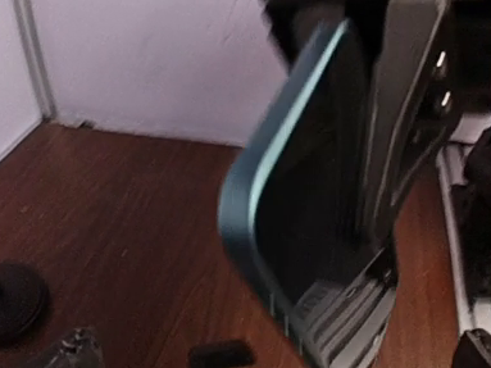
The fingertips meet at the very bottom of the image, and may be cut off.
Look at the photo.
fingers -> the phone at (290, 199): lateral, vertical, depth (cm)?
right: 0.2 cm, up: 4.0 cm and forward: 1.0 cm
Is the small stand at (4, 303) leftwards compared to the claw?
yes
How far is the small stand at (4, 303) in front of your fingers, counting only the direction they point (cm)?
approximately 20.9 cm
